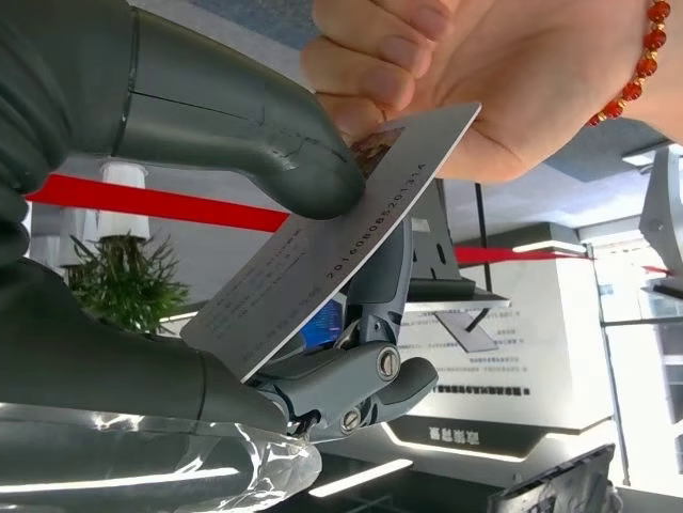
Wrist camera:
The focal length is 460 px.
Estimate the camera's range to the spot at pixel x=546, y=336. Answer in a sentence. Its depth is about 5.15m.
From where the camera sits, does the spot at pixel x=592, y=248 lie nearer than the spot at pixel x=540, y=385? no
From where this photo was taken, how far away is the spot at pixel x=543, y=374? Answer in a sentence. I'd say 5.08m.
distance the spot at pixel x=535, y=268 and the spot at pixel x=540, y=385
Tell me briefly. About 1.32m.
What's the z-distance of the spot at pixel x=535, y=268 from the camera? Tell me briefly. 5.37m, roughly.
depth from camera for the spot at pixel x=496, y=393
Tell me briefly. Roughly 5.39m from the viewpoint.
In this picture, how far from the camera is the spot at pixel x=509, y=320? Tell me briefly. 5.45m, roughly.
